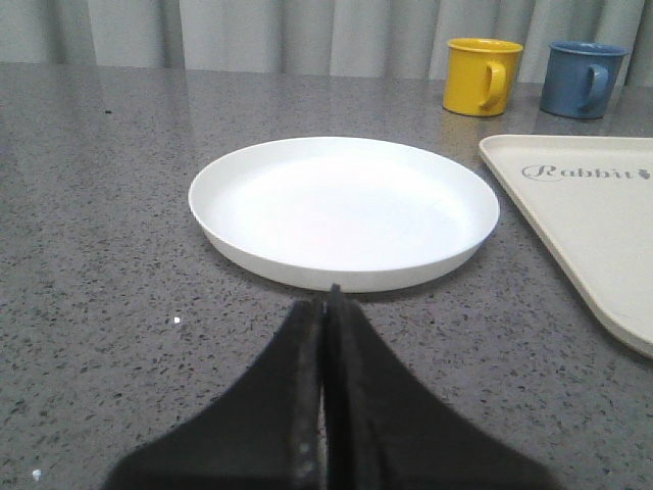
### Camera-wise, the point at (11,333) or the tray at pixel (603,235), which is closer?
point at (11,333)

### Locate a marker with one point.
Not in the image

